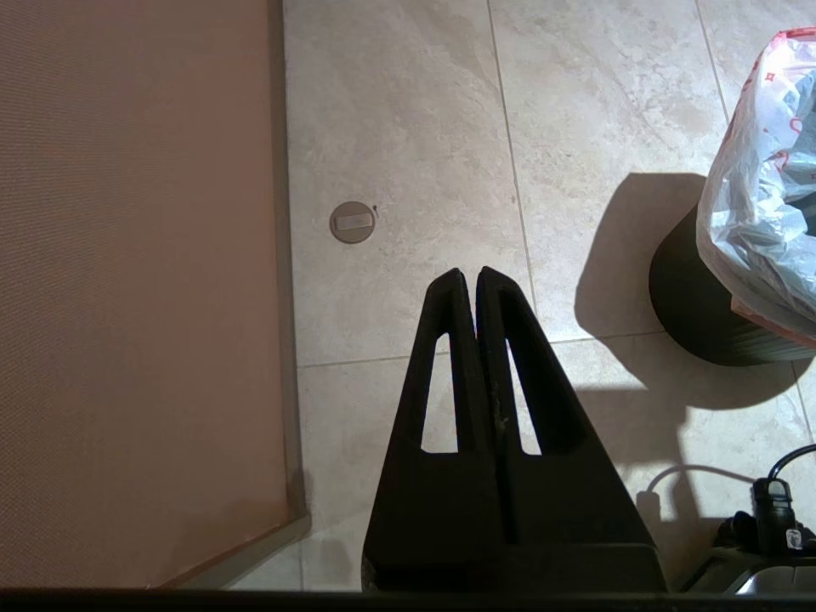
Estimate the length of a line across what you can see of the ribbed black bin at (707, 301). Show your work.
Physical span ≈ 17.7 cm
Endpoints: (660, 245), (760, 363)
Apparent span = sqrt((760 - 660)^2 + (363 - 245)^2) = 155 px
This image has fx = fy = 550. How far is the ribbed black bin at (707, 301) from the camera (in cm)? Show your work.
Distance from the camera = focal length * physical span / apparent span = 550 * 17.7 / 155 = 62.8 cm
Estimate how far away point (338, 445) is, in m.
0.655
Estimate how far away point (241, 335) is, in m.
0.516
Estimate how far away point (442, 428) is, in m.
0.685
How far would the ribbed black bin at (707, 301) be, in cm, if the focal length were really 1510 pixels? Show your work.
Distance from the camera = focal length * physical span / apparent span = 1510 * 17.7 / 155 = 172.4 cm
